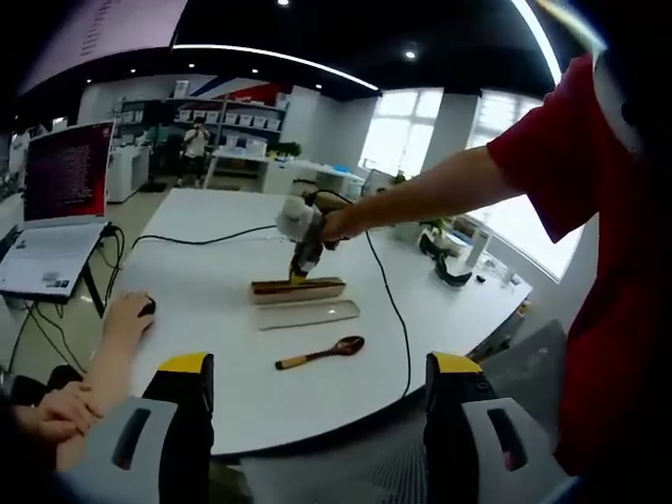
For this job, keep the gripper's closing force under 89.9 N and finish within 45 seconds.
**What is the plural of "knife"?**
The plural of "knife" is "knives".

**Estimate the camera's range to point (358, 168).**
469 centimeters.

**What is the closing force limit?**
89.9 N

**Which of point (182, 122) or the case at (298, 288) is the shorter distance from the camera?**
The case at (298, 288).

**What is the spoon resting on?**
The white table

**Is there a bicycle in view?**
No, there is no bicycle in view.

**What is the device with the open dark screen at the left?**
It is a laptop.

